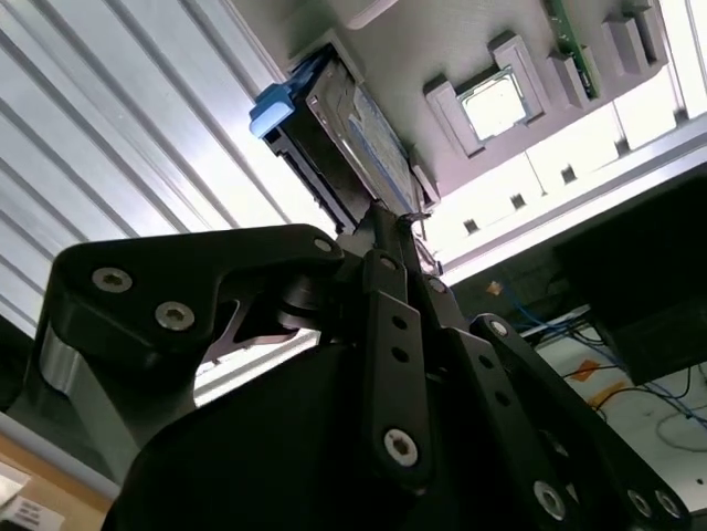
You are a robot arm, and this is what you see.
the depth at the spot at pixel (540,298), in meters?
1.397 m.
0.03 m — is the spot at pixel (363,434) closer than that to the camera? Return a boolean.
False
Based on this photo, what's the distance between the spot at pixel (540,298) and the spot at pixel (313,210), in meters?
1.238 m.
